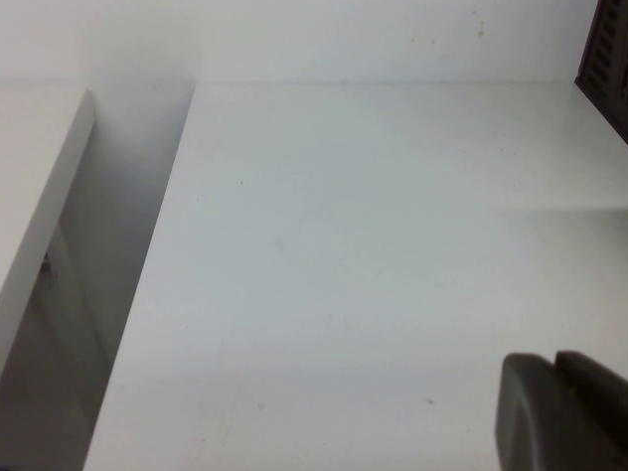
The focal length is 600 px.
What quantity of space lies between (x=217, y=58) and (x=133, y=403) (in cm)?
37.5

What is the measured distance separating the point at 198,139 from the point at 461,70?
267mm

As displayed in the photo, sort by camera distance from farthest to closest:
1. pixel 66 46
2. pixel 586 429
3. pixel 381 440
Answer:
pixel 66 46
pixel 381 440
pixel 586 429

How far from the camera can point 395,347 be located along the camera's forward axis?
0.335 m

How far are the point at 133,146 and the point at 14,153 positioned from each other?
154 millimetres

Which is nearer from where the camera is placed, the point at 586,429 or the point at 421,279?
the point at 586,429

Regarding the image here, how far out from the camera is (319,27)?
21.97 inches

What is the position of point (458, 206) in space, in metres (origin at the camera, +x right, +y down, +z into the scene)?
(0.107, -0.022, 0.445)

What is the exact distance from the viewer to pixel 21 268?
0.397 m

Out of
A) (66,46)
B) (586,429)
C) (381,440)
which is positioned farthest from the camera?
(66,46)

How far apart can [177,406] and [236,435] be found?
1.36 inches

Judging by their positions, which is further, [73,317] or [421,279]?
[73,317]

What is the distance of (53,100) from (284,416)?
418mm

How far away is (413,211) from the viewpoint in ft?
1.443

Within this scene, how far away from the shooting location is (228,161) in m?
0.486

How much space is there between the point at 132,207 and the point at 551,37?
47.2 centimetres

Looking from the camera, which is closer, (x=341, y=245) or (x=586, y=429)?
(x=586, y=429)

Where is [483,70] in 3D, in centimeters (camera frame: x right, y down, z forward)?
(16.5, -16.2, 59.3)

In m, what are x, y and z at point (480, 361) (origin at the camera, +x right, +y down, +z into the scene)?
(0.090, 0.069, 0.328)

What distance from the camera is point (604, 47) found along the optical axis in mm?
553

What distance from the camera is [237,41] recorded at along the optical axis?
565 millimetres

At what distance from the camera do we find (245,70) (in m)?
0.584

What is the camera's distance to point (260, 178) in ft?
1.538
